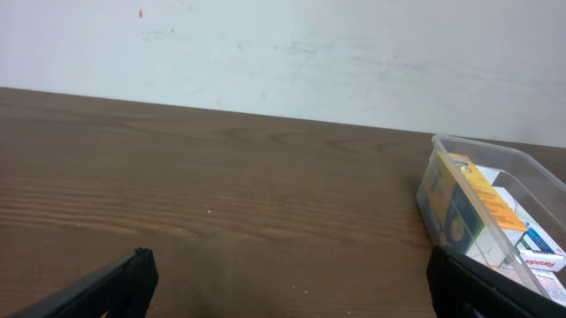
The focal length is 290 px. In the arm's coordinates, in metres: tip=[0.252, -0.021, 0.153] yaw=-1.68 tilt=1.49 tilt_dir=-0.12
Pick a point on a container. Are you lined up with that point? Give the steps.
Container: pixel (535, 188)
Spot straight below the gripper: below the image
Error right in the image ≈ 0.332 m
Error up in the image ≈ 0.224 m
Image right, in the arm's axes = (cos(yaw), sin(yaw)) = (cos(-1.68), sin(-1.68)) = (-0.109, -0.994)
Image up, in the arm's axes = (-sin(yaw), cos(yaw)) = (0.994, -0.109)
Move = error right · image right + error up · image up = 0.332 · (-0.109, -0.994) + 0.224 · (0.994, -0.109) = (0.186, -0.354) m
Goal = tip + move = (0.252, -0.021) + (0.186, -0.354) = (0.438, -0.375) m
Distance to move = √(0.186² + (-0.354)²) = 0.400 m
Lined up (within 0.02 m)? 0.400 ≥ 0.02, so no
